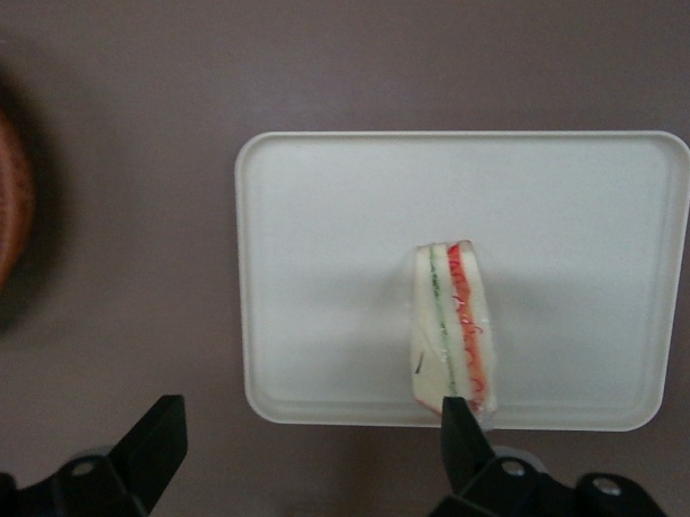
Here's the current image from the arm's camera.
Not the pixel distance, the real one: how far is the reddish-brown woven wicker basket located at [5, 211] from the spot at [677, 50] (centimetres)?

~54.5cm

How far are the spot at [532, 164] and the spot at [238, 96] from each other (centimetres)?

Around 25.7cm.

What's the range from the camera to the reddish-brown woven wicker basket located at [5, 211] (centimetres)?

It's about 34.2cm away.

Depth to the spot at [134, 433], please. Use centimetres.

12.1cm or so.

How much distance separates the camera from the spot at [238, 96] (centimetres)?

That's 37.5cm.

